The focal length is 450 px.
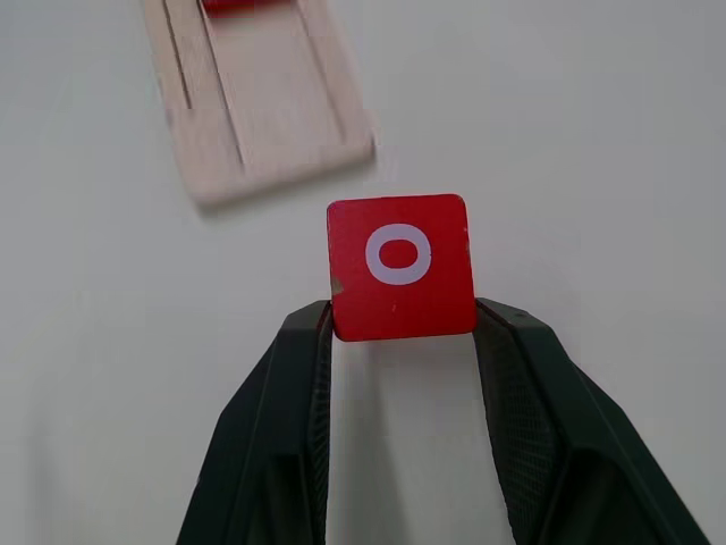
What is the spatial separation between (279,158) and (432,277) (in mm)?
79

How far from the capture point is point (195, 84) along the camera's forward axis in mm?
153

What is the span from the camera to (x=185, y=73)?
15.4 centimetres

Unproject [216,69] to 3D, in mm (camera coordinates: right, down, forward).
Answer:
(-49, -71, 155)

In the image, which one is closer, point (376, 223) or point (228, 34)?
point (376, 223)

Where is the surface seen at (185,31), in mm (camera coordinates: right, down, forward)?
(-61, -85, 157)

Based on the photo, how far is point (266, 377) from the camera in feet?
0.23

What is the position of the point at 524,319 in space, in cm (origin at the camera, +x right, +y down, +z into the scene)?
(3.1, 0.9, 8.3)

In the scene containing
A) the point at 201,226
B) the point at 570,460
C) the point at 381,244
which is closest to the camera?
the point at 570,460

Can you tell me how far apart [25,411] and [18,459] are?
1.3 cm

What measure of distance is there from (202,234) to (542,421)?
11.3cm

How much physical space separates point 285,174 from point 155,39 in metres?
0.07

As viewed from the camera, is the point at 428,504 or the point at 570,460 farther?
the point at 428,504

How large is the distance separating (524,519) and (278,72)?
14.9 cm

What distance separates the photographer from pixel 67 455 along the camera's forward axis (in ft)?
0.40

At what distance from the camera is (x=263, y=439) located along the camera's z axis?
61mm

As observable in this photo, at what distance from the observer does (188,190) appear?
0.14 metres

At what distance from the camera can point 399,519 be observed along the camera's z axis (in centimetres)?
11.5

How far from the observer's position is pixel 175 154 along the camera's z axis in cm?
14.8

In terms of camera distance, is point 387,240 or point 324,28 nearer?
point 387,240

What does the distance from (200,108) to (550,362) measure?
0.14m

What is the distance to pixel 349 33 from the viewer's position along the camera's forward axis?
0.526ft

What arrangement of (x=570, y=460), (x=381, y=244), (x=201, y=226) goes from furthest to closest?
(x=201, y=226)
(x=381, y=244)
(x=570, y=460)
